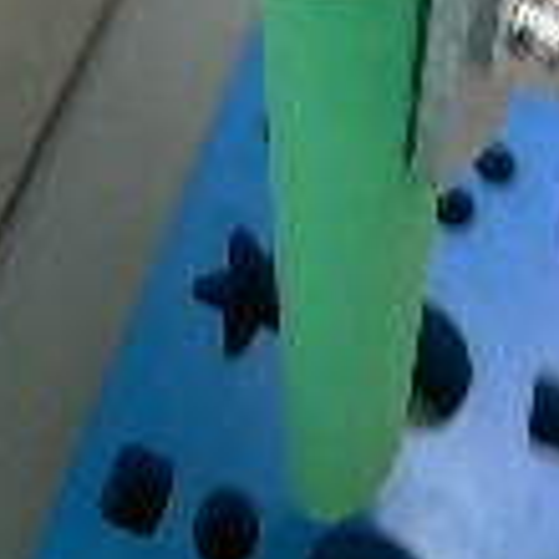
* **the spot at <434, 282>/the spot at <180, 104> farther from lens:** The spot at <180, 104>.
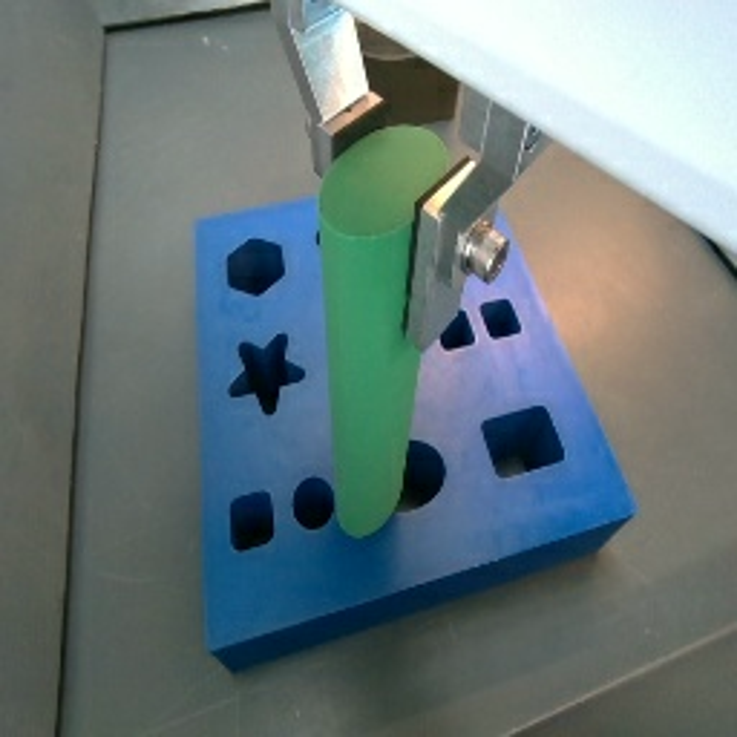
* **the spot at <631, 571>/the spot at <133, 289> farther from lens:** The spot at <133, 289>.
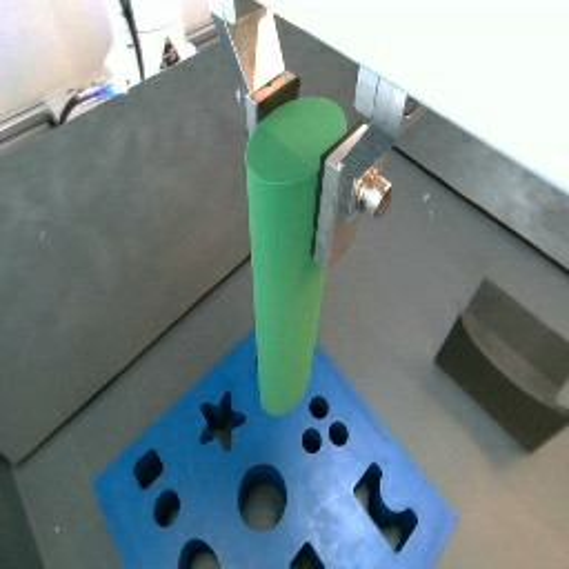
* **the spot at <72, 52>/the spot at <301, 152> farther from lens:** The spot at <72, 52>.
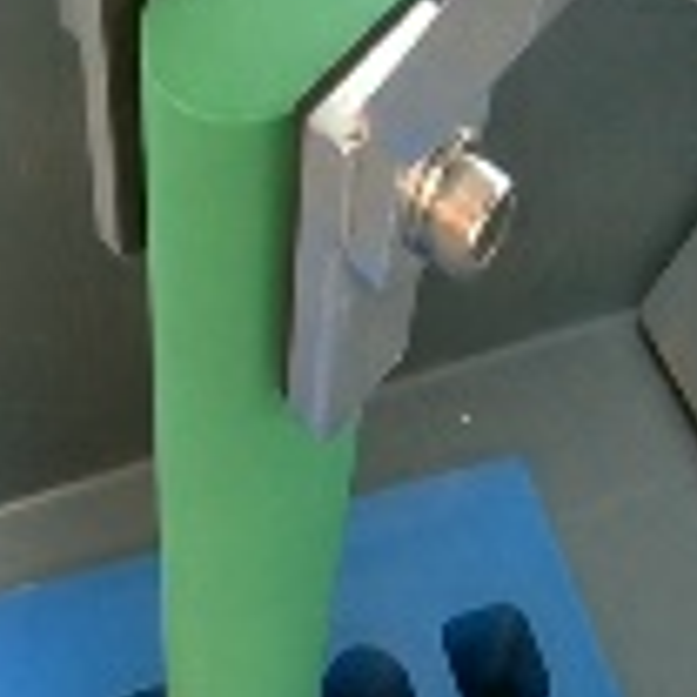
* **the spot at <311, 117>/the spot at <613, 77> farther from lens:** The spot at <613, 77>.
